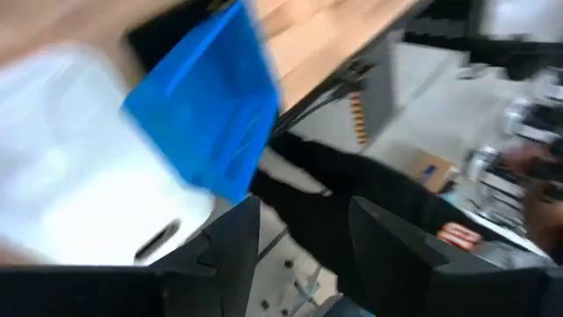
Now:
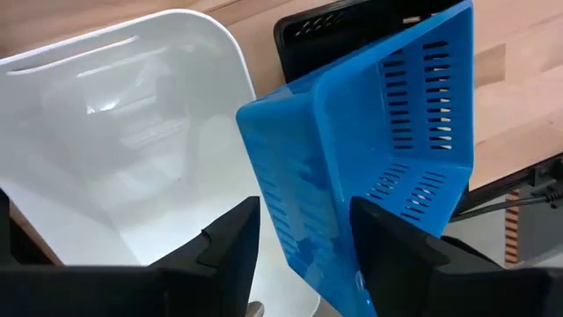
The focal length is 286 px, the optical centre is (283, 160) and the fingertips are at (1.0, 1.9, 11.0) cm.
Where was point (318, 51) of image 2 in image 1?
[162, 40]
